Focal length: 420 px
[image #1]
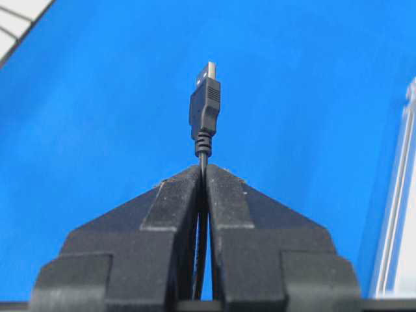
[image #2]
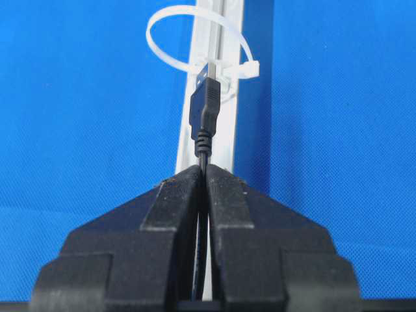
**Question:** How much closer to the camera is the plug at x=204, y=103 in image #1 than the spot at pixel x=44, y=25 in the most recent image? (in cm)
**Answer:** 11.3 centimetres.

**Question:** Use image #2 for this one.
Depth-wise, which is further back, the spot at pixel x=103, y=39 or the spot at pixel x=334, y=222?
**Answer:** The spot at pixel x=103, y=39.

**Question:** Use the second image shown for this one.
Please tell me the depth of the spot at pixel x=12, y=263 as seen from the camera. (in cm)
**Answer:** Around 21.4 centimetres.

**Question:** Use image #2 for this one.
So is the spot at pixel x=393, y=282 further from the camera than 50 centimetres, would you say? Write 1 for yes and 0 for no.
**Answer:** 0

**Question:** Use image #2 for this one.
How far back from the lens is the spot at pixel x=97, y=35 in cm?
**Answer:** Around 27.7 centimetres.

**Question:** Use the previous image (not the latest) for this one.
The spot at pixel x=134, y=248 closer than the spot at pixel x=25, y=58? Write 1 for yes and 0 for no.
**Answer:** 1

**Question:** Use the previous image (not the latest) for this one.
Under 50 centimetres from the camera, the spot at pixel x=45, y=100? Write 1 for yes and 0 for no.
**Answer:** 1

